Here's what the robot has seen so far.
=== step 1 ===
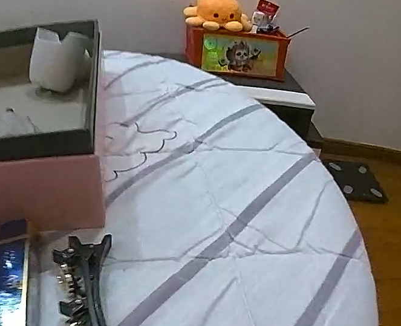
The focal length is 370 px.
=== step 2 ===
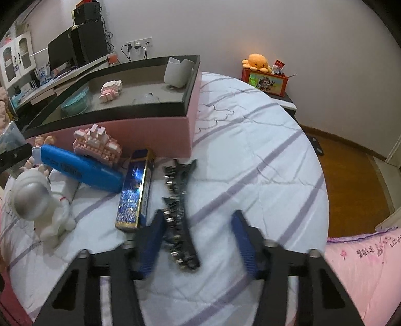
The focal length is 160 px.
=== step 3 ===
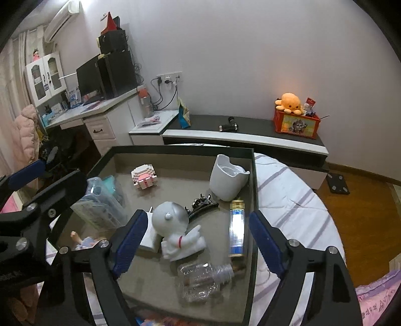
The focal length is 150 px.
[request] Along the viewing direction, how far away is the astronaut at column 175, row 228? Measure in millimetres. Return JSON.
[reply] {"estimate_mm": 154}
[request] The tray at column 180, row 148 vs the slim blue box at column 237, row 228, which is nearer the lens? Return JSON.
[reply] {"estimate": "slim blue box"}
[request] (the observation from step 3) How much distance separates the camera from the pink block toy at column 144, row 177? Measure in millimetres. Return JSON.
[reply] {"estimate_mm": 251}
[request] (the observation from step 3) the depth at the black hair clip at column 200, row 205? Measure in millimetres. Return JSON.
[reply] {"estimate_mm": 216}
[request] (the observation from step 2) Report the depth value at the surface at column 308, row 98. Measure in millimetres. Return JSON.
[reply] {"estimate_mm": 1152}
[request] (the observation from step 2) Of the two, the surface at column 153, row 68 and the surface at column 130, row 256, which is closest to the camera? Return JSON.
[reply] {"estimate": "surface at column 130, row 256"}
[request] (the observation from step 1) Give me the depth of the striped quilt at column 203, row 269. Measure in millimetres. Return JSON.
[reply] {"estimate_mm": 177}
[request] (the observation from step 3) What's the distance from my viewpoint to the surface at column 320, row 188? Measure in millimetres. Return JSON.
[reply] {"estimate_mm": 1012}
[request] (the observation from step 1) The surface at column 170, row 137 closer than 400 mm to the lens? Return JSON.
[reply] {"estimate": true}
